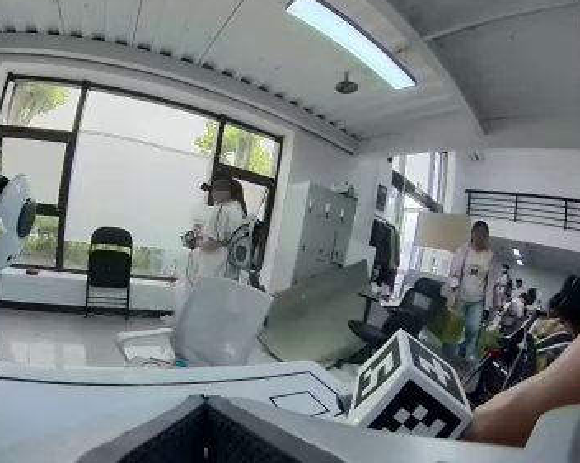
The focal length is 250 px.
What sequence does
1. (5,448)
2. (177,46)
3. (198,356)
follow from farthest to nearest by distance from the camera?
(177,46), (198,356), (5,448)

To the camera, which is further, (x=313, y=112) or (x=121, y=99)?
(x=313, y=112)

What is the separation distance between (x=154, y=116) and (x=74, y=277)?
2108 millimetres

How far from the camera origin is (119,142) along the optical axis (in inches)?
93.31

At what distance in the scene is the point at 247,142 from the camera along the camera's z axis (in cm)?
341.5

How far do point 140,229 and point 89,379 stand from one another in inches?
106.25

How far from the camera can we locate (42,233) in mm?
1820

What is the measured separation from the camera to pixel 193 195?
295.5cm

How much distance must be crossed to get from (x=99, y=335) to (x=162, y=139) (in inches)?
91.93

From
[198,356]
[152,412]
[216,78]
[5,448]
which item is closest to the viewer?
[5,448]

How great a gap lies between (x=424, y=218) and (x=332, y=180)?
2062mm

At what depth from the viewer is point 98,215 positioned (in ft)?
7.332

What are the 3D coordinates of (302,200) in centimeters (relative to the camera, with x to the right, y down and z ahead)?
(15.3, -37.9, 316.6)

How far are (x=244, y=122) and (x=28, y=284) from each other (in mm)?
3266

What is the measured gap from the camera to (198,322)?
1.033 meters

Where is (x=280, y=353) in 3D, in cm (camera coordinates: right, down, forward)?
(-3.7, 113.9, 222.5)

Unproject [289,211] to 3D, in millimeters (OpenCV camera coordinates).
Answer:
(-7, -255, 3327)

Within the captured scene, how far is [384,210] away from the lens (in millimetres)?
4968

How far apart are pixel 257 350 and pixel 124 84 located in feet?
10.642

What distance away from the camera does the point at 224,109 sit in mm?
2978

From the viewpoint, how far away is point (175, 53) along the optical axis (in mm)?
2259

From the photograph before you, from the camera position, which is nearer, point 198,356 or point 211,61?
point 198,356
